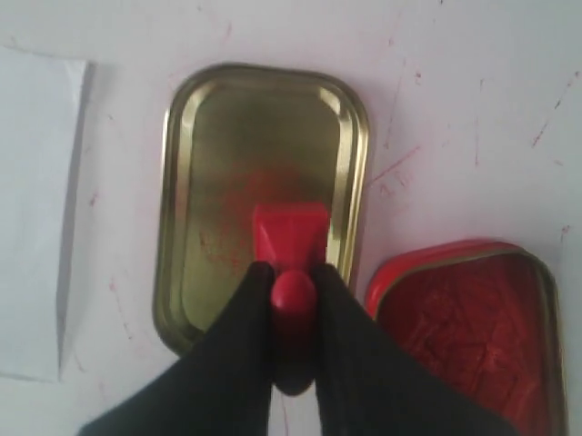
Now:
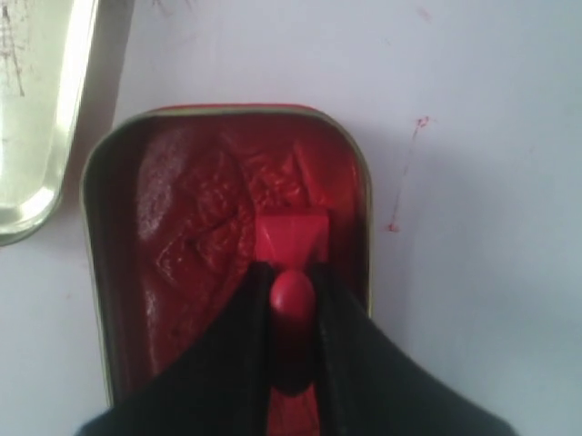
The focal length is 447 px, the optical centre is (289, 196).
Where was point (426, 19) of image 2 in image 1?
[564, 176]
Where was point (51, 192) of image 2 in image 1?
hidden
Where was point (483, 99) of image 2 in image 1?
out of view
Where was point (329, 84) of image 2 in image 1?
[505, 230]
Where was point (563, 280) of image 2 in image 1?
out of view
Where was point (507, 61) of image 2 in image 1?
out of view
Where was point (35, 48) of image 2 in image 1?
hidden
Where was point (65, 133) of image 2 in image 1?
hidden
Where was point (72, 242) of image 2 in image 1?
hidden
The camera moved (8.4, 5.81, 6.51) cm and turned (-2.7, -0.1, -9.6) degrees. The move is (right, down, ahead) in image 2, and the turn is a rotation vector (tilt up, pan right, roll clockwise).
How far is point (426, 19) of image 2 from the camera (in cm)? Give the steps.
Match in image 1: (564, 176)
Lens distortion: small
With the camera's turn undone = (564, 176) rotated by (2.7, 0.1, 9.6) degrees = (567, 201)
Parallax in y = 201 - 19 = 182 px
Pixels from centre = 201 - 196 = 5 px
Depth = (focal length * move down - pixels from centre * move ahead) / parallax = (447 * 5.81 - 5 * 6.51) / 182 = (2597.07 - 32.55) / 182 = 2564.52 / 182 = 14.1 cm
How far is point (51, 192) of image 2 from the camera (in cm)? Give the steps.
Match in image 1: hidden, so can't triangulate
Depth by eye: about 14.4 cm
